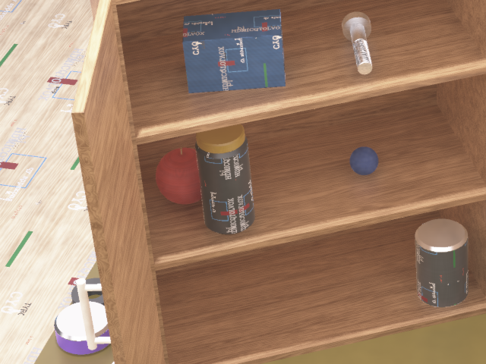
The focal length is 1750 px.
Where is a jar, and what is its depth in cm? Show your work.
Pixel: (225, 179)
Opposite edges: (200, 183), (250, 177)
Apparent size = sqrt((250 - 200)^2 + (183 - 177)^2) = 50 px
True size: about 6.7 cm
Depth = focal length * true size / apparent size = 1750 * 6.7 / 50 = 234.5 cm
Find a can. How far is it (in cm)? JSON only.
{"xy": [75, 331], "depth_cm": 248.4}
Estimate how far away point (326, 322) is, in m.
2.49
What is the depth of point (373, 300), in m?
2.52
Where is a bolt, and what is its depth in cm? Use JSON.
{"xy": [358, 36], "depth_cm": 228.0}
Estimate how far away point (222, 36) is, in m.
2.21
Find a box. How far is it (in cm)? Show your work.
Pixel: (234, 51)
Opposite edges: (184, 55), (282, 47)
Apparent size = sqrt((282 - 184)^2 + (55 - 47)^2) = 98 px
True size: about 12.5 cm
Depth = focal length * true size / apparent size = 1750 * 12.5 / 98 = 223.2 cm
